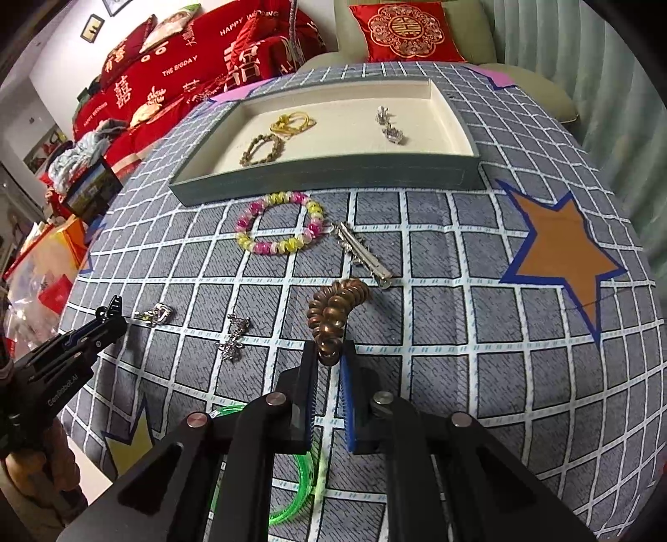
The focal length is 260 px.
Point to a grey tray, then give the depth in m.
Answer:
(325, 177), 0.196 m

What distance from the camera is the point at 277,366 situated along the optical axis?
0.483ft

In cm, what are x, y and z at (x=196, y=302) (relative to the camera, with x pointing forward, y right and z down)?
(18.3, -10.2, 1.4)

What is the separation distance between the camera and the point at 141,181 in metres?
0.33

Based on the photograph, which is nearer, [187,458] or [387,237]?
[187,458]

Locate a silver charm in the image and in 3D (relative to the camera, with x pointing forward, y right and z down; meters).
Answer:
(234, 338), at (0.159, -0.061, 0.035)

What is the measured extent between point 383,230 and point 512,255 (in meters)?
0.10

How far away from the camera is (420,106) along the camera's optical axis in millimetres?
262

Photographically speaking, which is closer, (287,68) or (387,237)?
(387,237)

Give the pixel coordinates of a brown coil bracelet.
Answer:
(336, 311)

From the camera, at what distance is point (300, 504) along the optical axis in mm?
96

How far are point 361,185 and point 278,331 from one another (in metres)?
0.13

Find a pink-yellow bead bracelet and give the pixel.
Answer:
[279,229]

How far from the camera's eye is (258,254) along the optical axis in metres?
0.19

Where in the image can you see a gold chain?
(292, 123)

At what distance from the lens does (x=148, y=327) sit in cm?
18.3

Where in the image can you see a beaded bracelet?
(263, 150)

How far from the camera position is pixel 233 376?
0.490ft

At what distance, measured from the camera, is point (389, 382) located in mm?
131

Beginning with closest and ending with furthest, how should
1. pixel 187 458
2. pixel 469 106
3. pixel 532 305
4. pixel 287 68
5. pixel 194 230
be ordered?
pixel 187 458 < pixel 532 305 < pixel 194 230 < pixel 469 106 < pixel 287 68

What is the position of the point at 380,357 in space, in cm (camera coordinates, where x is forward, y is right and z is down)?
(13.9, 3.0, 4.1)

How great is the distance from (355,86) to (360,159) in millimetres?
211

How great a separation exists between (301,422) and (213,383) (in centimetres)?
11.0
